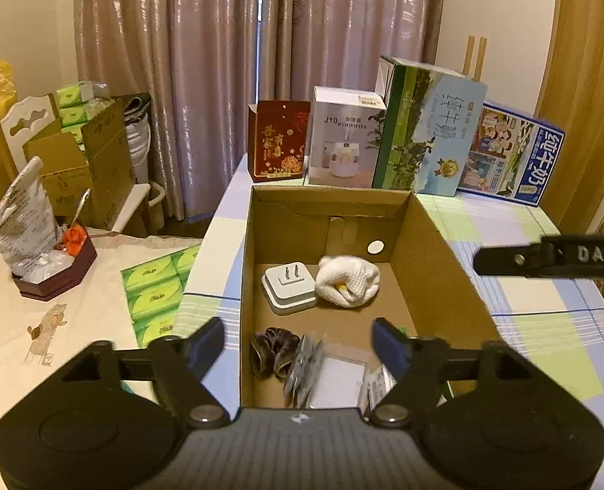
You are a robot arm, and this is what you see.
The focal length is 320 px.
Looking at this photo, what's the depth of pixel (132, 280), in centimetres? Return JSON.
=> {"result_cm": 64.5}
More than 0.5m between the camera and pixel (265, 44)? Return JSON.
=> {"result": true}
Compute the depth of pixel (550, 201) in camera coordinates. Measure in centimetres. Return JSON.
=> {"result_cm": 78.4}
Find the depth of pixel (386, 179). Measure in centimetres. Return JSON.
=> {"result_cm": 64.2}
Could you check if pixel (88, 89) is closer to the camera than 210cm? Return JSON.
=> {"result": true}
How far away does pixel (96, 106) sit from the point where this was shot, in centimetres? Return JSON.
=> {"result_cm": 95.9}
